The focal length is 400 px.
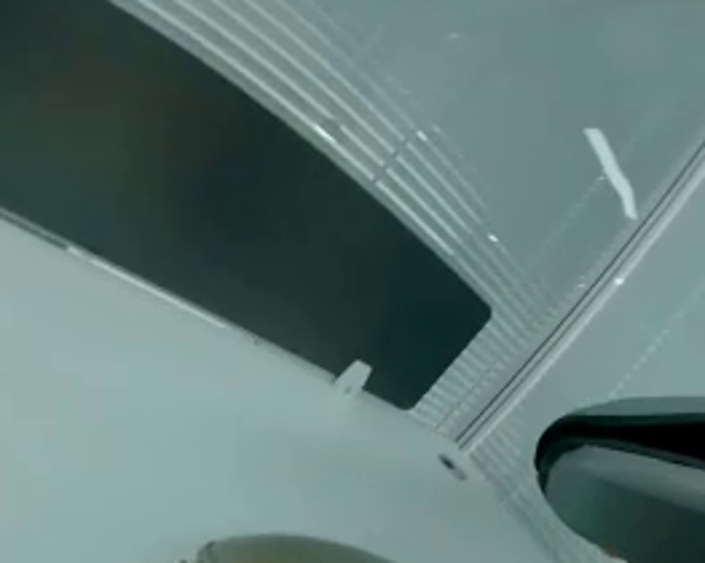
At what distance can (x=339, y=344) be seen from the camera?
23.83 inches

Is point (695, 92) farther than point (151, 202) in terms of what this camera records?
Yes

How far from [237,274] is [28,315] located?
0.853ft

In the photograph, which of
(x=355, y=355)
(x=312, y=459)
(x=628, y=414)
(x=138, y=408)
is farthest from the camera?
(x=355, y=355)

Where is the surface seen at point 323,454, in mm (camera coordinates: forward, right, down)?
(416, -35, 188)

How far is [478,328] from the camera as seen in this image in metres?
0.69

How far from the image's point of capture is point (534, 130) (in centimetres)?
62.7

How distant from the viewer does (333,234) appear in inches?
21.71

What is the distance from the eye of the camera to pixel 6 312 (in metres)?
0.28

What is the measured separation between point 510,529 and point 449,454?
0.598 ft

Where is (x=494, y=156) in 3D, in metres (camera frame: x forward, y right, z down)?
(0.621, 0.213, -0.198)

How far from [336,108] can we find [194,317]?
1.045ft

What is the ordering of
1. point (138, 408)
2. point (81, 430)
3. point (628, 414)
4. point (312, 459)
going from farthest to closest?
point (312, 459) → point (138, 408) → point (81, 430) → point (628, 414)

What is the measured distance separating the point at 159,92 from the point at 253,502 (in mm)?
431

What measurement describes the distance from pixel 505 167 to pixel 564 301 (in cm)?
31.5

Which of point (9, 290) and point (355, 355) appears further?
point (355, 355)

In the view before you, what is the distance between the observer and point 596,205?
720 mm

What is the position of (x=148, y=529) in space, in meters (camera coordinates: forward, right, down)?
(0.193, -0.124, 0.138)

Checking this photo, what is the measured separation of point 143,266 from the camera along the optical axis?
0.48m

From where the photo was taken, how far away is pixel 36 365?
0.26 metres

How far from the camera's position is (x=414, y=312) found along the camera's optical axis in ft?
2.07

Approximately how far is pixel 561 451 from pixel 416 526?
0.38 meters

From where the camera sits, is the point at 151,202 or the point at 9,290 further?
the point at 151,202
